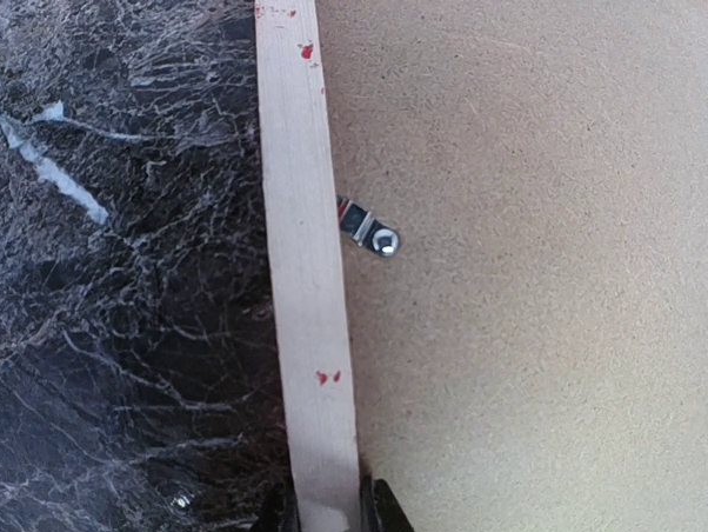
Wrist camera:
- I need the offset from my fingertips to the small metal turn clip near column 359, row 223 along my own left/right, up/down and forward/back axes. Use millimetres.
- 7 millimeters right; 60 millimeters up; 35 millimeters forward
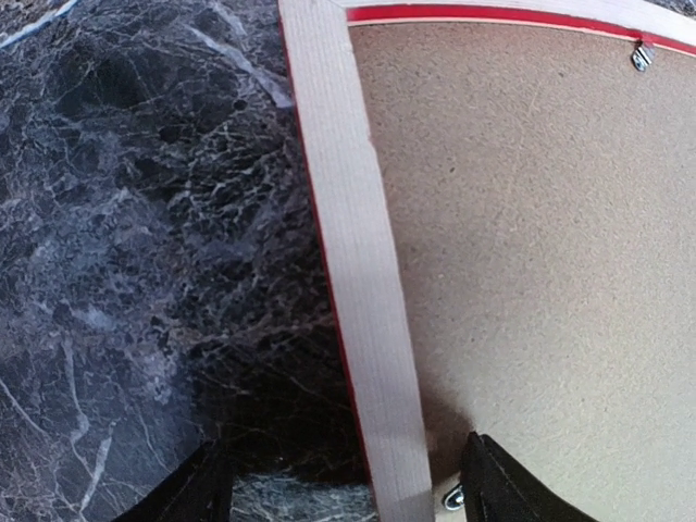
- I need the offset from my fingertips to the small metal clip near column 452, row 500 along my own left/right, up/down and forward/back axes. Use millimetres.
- 36 millimeters right; 27 millimeters down; 1 millimeter back
